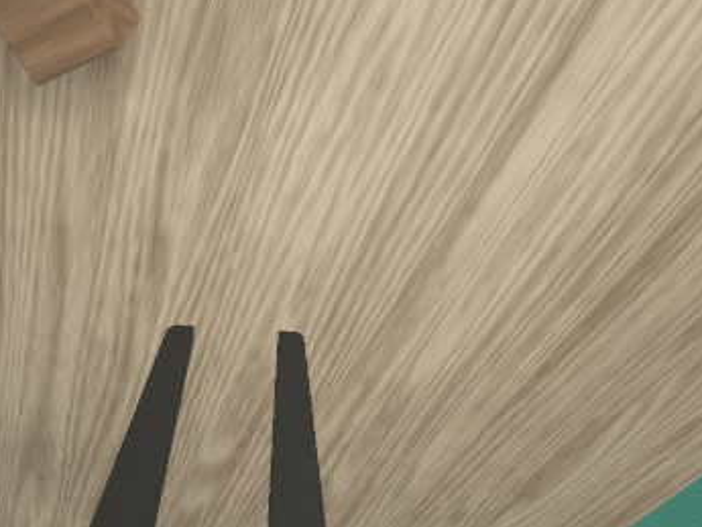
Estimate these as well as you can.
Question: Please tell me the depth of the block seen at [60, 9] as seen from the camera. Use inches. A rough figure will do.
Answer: Around 7 inches

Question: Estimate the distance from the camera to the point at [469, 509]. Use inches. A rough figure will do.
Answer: Around 20 inches

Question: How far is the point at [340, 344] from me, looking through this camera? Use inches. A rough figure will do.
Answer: Around 14 inches

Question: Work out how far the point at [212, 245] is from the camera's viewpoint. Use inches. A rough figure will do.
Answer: Around 12 inches

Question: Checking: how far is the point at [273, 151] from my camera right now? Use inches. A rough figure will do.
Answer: Around 11 inches

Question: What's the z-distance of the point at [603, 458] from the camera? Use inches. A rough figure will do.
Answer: Around 18 inches

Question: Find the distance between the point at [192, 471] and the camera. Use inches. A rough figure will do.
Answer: Around 17 inches

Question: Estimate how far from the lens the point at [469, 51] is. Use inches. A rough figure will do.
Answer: Around 10 inches

